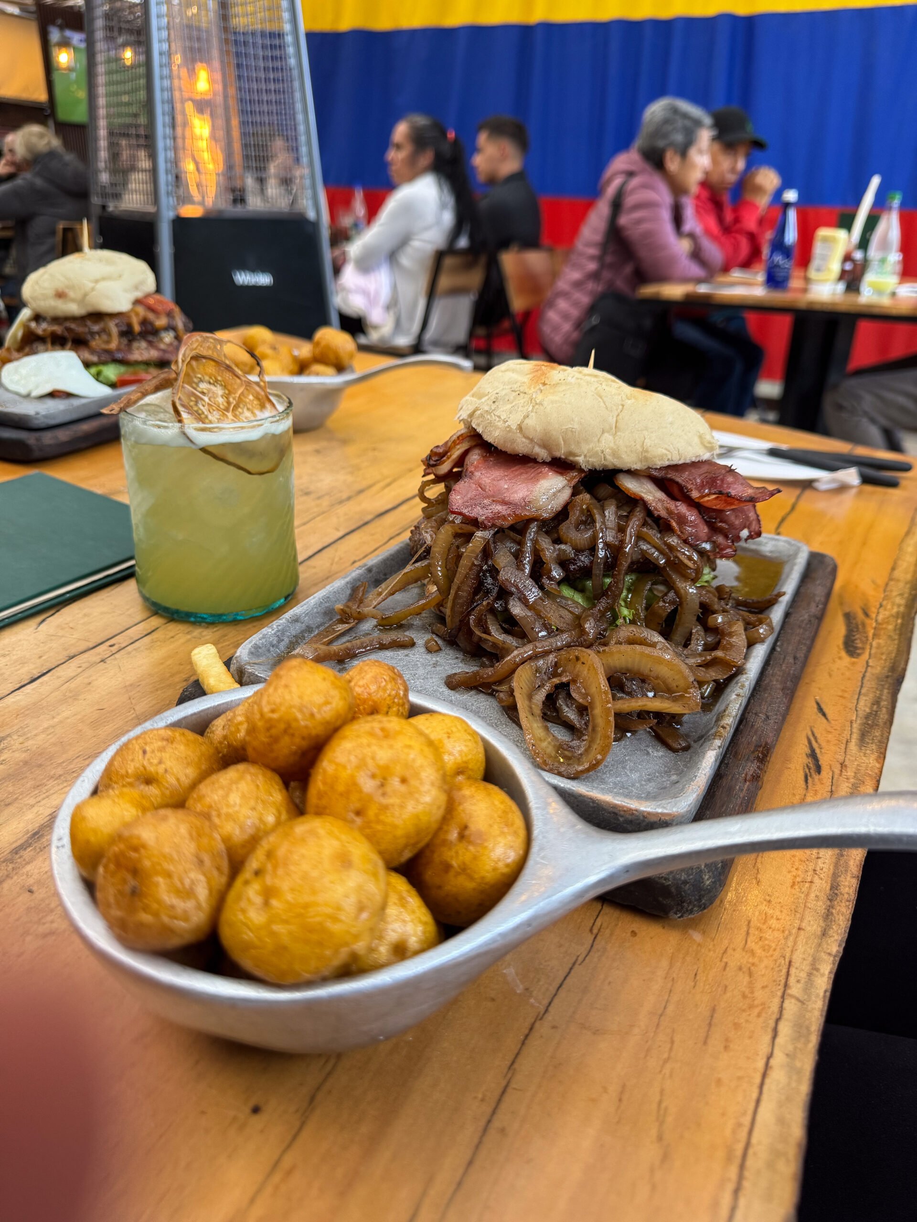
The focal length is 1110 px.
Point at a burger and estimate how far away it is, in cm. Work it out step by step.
Location: (590, 451)
Opposite edges: (435, 446), (778, 490)
Span in pixels = √((778 - 435)² + (490 - 446)²) = 346 px
Physical span ≈ 14.9 cm
Distance from the camera = focal length × physical span / span in pixels = 1110 × 14.9 / 346 = 47.8 cm
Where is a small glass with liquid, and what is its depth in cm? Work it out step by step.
Location: (210, 511)
Opposite edges: (166, 391), (232, 618)
Span in pixels = √((232 - 166)² + (618 - 391)²) = 236 px
Physical span ≈ 10.1 cm
Distance from the camera = focal length × physical span / span in pixels = 1110 × 10.1 / 236 = 47.5 cm
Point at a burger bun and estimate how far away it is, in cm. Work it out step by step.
Location: (583, 419)
Opposite edges: (463, 400), (715, 441)
Span in pixels = √((715 - 463)² + (441 - 400)²) = 255 px
Physical span ≈ 10.9 cm
Distance from the camera = focal length × physical span / span in pixels = 1110 × 10.9 / 255 = 47.4 cm
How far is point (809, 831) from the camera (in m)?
0.28
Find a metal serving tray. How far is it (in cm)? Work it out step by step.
Location: (629, 765)
Opposite edges: (257, 633), (731, 736)
Span in pixels = √((731 - 257)² + (736 - 633)²) = 485 px
Physical span ≈ 18.2 cm
Distance from the camera = focal length × physical span / span in pixels = 1110 × 18.2 / 485 = 41.7 cm
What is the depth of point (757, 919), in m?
0.35
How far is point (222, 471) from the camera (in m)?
0.46
